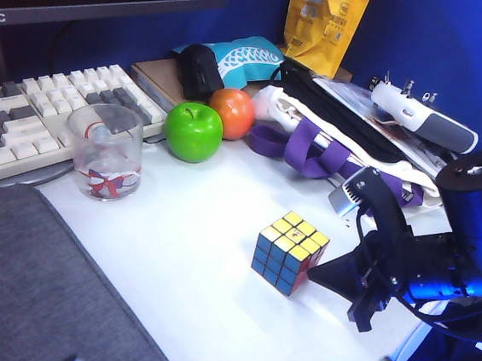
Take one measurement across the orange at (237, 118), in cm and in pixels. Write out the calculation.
Physical size ≈ 7.2 cm
Opposite edges: (225, 89), (244, 135)
Size in the image = √((244 − 225)² + (135 − 89)²) = 50 px
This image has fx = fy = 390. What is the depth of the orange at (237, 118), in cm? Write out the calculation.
Distance = focal length × physical size / size in the image = 390 × 7.2 / 50 = 56.2 cm
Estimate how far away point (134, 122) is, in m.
0.466
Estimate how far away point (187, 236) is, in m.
0.456
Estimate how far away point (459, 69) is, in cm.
68.9
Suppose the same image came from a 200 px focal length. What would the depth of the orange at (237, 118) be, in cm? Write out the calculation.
Distance = focal length × physical size / size in the image = 200 × 7.2 / 50 = 28.8 cm
